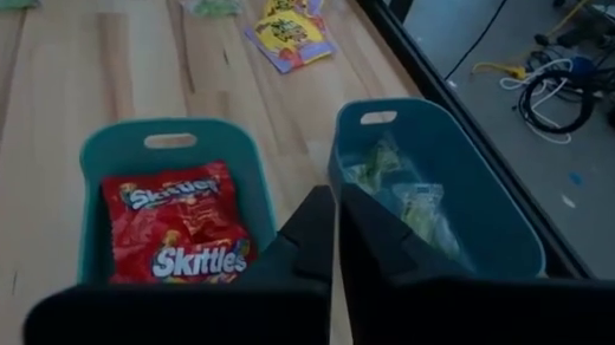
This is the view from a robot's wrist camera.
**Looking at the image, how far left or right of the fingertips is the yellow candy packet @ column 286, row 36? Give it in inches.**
Left by 0.6 in

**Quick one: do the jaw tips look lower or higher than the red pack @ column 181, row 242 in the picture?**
Higher

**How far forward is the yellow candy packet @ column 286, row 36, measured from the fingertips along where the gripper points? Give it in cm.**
33.4 cm

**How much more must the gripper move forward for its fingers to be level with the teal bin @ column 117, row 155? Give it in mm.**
129 mm

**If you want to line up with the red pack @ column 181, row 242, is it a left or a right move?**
Left

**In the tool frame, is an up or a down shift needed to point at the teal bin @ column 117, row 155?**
Down

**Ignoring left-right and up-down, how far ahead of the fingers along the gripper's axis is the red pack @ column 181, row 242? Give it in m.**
0.070 m

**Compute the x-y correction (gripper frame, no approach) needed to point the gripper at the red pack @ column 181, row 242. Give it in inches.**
Left by 2.6 in and down by 2.6 in

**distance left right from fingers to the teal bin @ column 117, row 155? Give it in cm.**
Left by 12.1 cm

